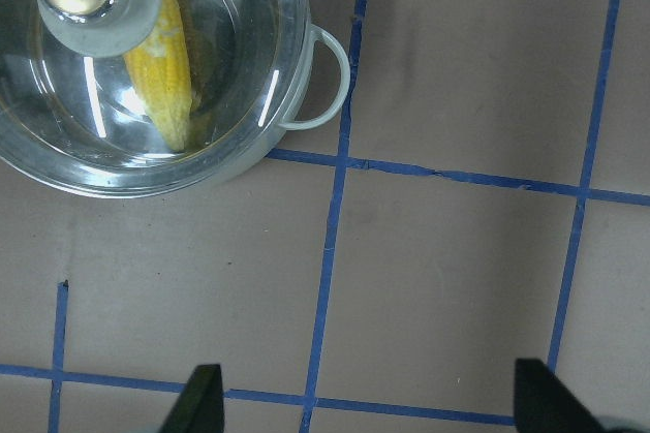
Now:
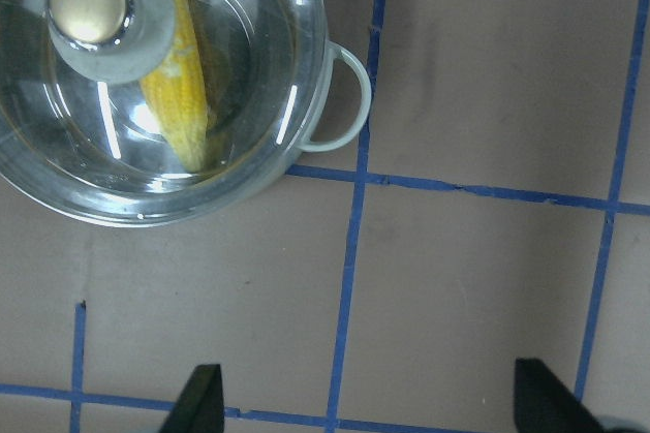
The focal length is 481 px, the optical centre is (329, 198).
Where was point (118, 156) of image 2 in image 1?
[102, 134]
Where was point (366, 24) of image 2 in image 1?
[348, 13]
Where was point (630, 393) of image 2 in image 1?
[599, 373]
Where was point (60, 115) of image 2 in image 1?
[44, 91]
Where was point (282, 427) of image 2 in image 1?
[262, 406]
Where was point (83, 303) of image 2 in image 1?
[65, 282]
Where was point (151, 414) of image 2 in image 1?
[133, 394]
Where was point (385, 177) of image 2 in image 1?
[366, 161]
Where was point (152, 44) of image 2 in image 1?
[138, 19]
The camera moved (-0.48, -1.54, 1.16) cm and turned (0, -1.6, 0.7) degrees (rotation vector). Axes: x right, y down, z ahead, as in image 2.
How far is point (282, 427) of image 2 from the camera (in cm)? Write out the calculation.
Same point in image 1: (262, 406)
Lens distortion: small
With the camera's turn undone = (262, 406) rotated by (0, 1.6, -0.7) degrees = (278, 406)
Shift in y = 406 - 427 = -21 px
Pixels from centre = 406 - 198 = 208 px
Depth = (focal length * move down - pixels from centre * move ahead) / shift = (481 * (-1.54) - 208 * 1.16) / (-21) = (-740.74 - 241.28) / (-21) = -982.02 / (-21) = 46.8 cm
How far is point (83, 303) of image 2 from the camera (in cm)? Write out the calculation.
Same point in image 1: (65, 282)
Lens distortion: small
With the camera's turn undone = (65, 282) rotated by (0, 1.6, -0.7) degrees = (83, 284)
Shift in y = 284 - 303 = -19 px
Pixels from centre = 284 - 198 = 86 px
Depth = (focal length * move down - pixels from centre * move ahead) / shift = (481 * (-1.54) - 86 * 1.16) / (-19) = (-740.74 - 99.76) / (-19) = -840.5 / (-19) = 44.2 cm
